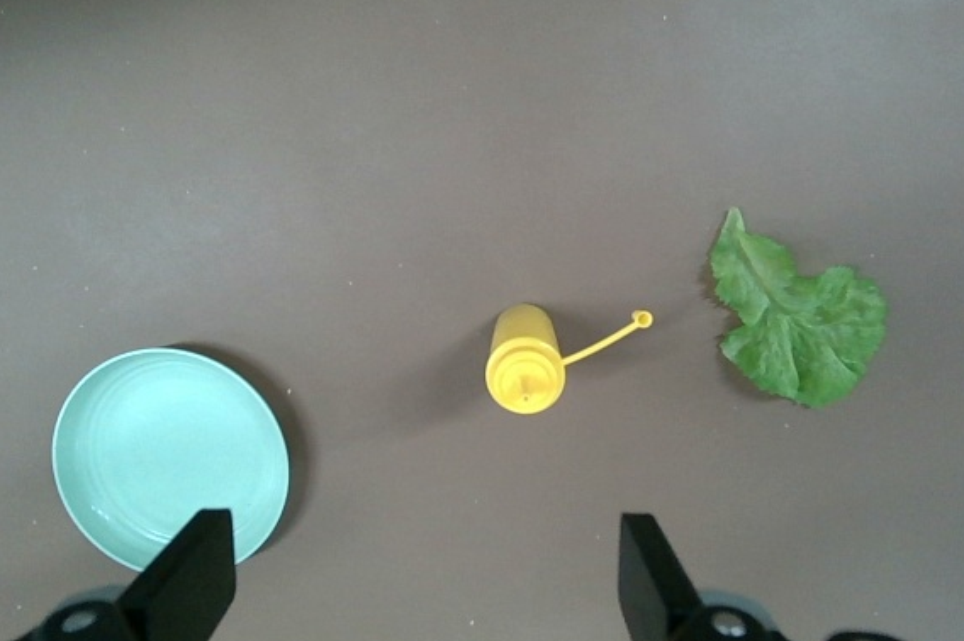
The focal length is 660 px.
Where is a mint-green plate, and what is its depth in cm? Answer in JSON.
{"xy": [163, 438], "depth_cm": 55.0}
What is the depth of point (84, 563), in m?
0.578
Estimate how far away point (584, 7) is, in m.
0.495
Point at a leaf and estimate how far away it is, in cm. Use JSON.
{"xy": [808, 336], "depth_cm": 51.1}
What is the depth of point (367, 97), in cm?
51.3
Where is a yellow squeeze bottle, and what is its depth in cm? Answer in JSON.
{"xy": [526, 367], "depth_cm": 38.1}
